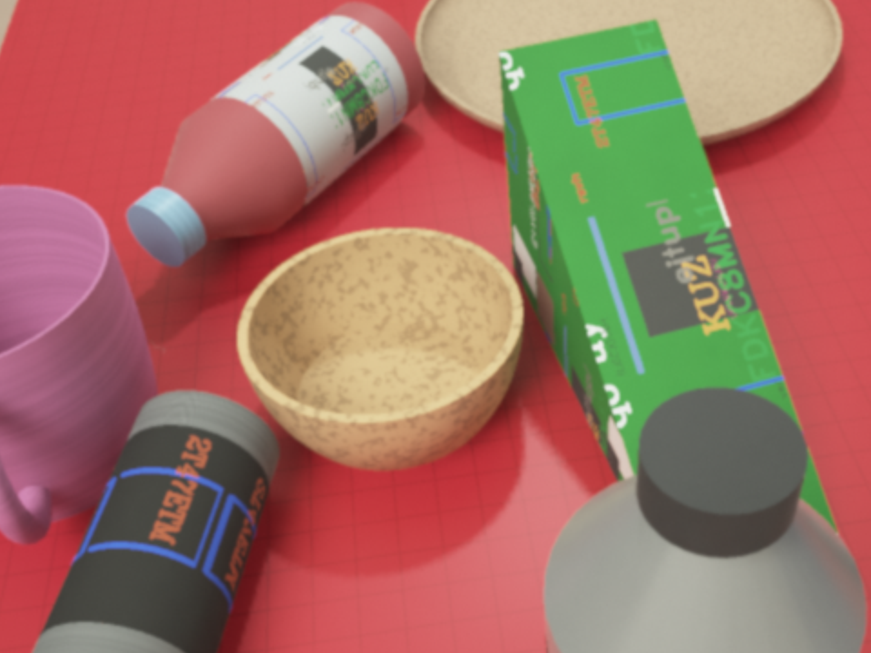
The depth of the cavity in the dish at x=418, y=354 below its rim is 37 mm.
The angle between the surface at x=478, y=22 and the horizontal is 1 deg.
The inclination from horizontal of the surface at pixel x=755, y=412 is 0 deg.
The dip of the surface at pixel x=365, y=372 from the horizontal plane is 0 deg.
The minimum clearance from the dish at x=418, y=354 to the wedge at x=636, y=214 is 14 mm.
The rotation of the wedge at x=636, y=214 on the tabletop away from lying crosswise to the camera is 76 deg.
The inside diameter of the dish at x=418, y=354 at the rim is 95 mm.
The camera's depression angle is 42 deg.
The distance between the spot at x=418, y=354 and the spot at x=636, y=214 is 104 mm.
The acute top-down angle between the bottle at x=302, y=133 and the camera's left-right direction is 56 deg.
